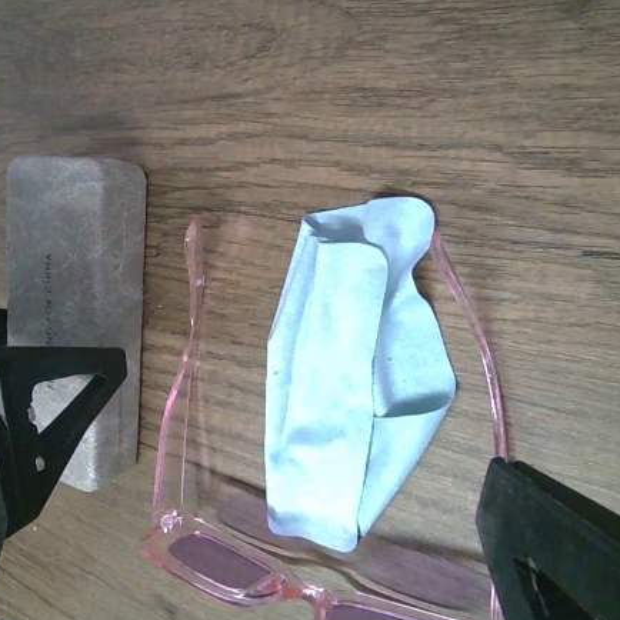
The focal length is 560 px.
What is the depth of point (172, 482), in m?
0.286
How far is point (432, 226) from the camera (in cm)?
19.8
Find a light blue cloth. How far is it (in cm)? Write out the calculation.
Position in the image: (359, 372)
Edges: (356, 544), (365, 205)
Size in pixels = √((365 − 356)² + (544 − 205)²) = 339 px
True size ≈ 13.9 cm
Depth = focal length × true size ÷ size in pixels = 560 × 13.9 ÷ 339 = 23.0 cm
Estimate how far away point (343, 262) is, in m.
0.210
